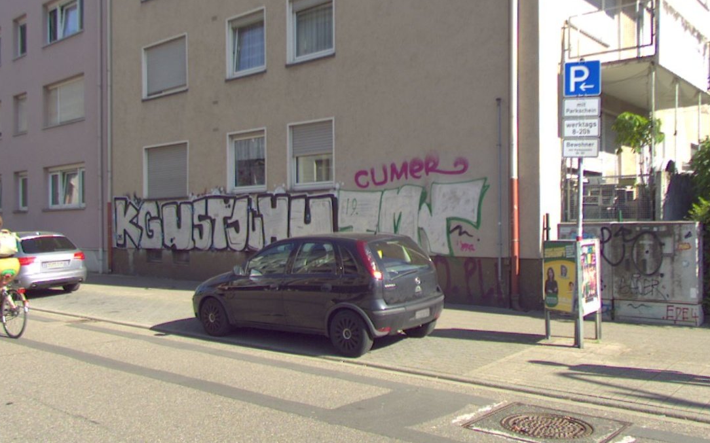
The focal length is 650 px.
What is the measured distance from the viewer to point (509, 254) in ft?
36.6

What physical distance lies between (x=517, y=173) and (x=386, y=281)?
444 cm

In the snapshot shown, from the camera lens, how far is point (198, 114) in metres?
16.5

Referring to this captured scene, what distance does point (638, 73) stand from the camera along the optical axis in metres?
11.7

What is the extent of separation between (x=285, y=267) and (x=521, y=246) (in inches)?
178

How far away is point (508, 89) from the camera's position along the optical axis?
11.1 m

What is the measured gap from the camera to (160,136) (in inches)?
693

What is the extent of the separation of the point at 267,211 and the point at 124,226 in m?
6.13

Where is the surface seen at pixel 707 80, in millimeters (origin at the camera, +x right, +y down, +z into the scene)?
(6835, -2657, 12986)

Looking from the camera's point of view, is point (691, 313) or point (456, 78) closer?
point (691, 313)

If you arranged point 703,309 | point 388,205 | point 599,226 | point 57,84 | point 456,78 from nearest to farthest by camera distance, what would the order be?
point 703,309 < point 599,226 < point 456,78 < point 388,205 < point 57,84

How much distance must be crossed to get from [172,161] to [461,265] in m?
9.14

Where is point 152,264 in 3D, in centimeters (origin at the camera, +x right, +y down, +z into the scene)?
(-568, 116, 1816)

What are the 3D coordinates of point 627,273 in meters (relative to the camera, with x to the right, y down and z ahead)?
(3.93, 0.73, 9.64)

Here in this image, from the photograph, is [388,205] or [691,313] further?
[388,205]

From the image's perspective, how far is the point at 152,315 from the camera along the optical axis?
11.4 meters

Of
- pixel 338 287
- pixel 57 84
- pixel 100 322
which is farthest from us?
pixel 57 84

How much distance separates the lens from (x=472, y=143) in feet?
37.9

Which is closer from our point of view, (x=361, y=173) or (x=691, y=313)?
(x=691, y=313)

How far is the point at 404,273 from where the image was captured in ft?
25.2

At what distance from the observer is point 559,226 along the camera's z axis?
36.5 feet

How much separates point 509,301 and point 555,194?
1916 mm

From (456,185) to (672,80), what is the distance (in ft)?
14.8
